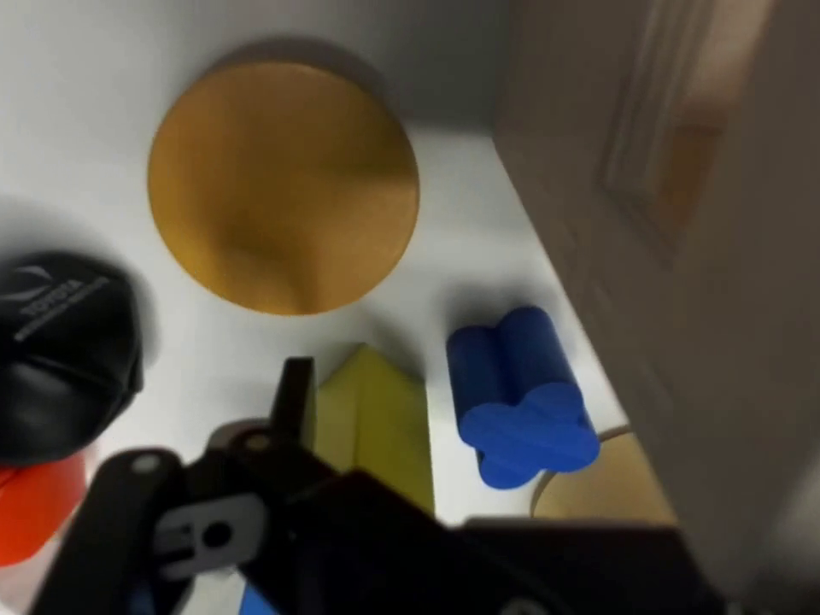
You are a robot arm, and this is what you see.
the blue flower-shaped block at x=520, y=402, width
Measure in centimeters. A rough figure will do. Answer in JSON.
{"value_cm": 3}

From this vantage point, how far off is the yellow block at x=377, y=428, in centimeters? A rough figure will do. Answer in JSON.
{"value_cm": 18}

